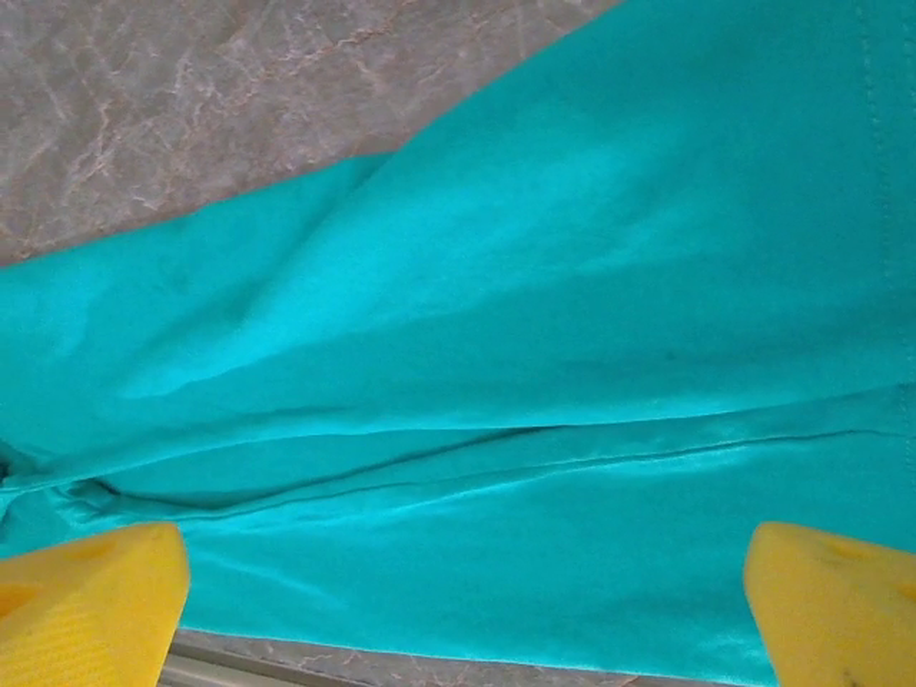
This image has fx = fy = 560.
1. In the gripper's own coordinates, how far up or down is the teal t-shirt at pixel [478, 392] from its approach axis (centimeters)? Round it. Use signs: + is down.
3
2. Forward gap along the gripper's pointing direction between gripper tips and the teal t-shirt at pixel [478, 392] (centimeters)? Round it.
9
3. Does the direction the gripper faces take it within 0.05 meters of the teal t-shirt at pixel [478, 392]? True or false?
true
